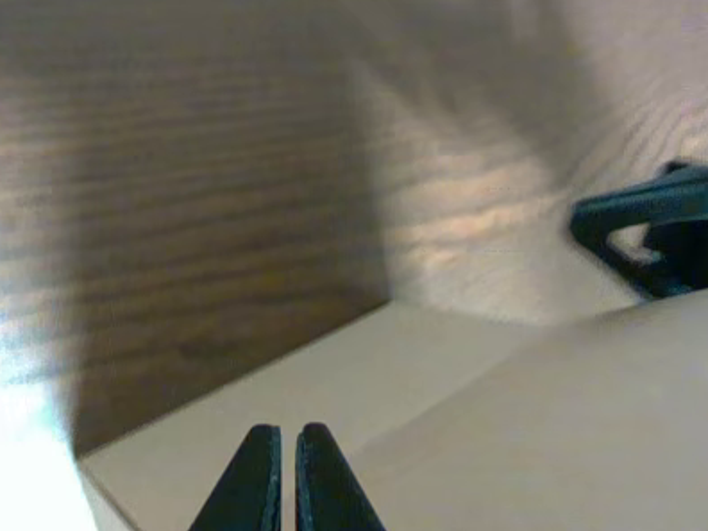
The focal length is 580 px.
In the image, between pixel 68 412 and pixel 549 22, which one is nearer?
pixel 68 412

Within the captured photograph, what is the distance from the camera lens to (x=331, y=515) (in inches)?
2.55

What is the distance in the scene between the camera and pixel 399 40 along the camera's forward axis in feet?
1.100

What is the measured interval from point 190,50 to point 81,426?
6.52 inches

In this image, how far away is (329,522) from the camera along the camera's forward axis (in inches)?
2.49

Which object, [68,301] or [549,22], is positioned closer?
[68,301]

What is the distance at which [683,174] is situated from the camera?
246 mm

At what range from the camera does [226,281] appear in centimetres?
26.7

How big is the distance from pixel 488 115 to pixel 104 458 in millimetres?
313

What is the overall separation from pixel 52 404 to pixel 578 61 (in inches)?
17.51

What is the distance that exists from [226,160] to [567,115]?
0.309 metres

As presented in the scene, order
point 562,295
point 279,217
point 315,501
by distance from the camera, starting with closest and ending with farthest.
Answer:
1. point 315,501
2. point 279,217
3. point 562,295

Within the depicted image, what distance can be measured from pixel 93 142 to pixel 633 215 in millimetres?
211

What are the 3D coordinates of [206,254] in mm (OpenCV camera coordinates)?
(-67, -5, 259)

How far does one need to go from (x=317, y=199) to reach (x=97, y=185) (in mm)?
115

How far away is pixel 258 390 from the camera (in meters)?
0.263

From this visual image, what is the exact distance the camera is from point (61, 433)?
21.9 cm

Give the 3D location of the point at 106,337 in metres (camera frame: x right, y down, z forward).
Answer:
(-0.102, 0.030, 0.229)

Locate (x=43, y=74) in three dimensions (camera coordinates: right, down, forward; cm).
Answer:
(-11.7, -7.2, 20.5)

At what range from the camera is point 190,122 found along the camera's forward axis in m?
0.249

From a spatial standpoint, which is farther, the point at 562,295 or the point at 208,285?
the point at 562,295

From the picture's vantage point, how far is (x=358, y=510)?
2.61 inches

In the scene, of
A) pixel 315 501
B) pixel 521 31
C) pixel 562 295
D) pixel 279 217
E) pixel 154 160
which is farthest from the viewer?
pixel 562 295
